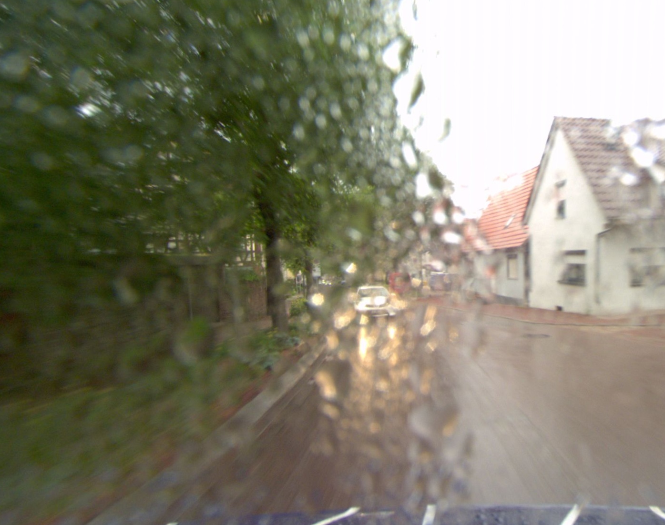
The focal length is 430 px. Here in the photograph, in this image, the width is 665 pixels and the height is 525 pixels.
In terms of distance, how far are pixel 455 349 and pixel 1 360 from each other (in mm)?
8094

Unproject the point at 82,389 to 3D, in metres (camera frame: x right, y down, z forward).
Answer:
(-4.00, 2.17, 8.38)

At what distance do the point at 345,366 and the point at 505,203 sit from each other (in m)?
20.5

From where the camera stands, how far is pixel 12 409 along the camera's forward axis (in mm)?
7281

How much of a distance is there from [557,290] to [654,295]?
3553 millimetres

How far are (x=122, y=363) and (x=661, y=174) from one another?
52.0ft

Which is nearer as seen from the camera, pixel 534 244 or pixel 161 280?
pixel 161 280

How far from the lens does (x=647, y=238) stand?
11.9 metres

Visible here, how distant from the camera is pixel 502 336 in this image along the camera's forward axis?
37.1ft

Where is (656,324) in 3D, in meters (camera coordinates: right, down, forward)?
(9.23, 1.74, 10.54)

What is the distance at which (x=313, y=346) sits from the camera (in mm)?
10942

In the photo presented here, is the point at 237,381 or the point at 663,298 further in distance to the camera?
the point at 663,298

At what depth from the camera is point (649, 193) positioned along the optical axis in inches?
476

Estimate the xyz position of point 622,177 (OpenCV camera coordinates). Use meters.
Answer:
(9.46, -2.83, 12.55)

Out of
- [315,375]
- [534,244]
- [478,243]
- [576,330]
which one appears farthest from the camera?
[478,243]

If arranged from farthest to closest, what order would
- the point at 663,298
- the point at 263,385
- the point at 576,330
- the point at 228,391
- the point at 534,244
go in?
1. the point at 534,244
2. the point at 663,298
3. the point at 576,330
4. the point at 263,385
5. the point at 228,391

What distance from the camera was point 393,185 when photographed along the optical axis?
35.1ft

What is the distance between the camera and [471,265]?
2651cm

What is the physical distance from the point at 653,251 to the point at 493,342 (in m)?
6.79

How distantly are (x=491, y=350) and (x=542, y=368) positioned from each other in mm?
2146

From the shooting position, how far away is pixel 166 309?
12530mm

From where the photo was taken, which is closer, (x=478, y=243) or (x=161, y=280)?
(x=161, y=280)

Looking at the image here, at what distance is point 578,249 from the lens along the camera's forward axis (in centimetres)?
1350
